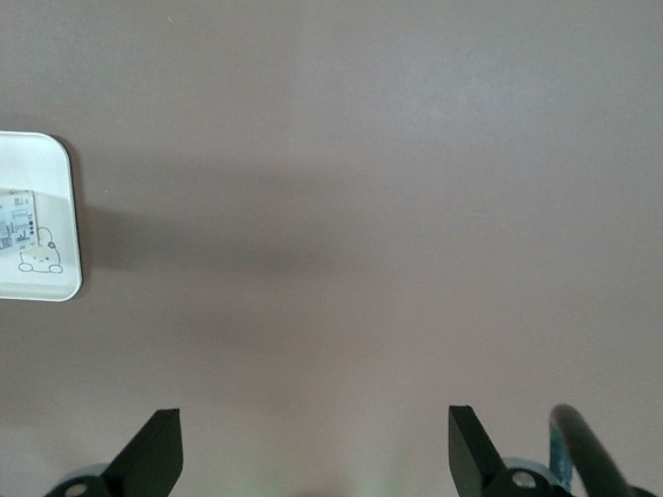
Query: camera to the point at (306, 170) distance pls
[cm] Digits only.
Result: 56.0
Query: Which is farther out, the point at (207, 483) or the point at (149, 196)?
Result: point at (207, 483)
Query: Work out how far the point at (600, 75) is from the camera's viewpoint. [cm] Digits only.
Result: 51.0
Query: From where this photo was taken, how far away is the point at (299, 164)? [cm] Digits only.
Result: 55.8
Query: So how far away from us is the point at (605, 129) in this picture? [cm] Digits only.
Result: 52.5
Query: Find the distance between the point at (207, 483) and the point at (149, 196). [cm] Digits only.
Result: 44.2
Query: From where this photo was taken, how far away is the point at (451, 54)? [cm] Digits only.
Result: 51.5
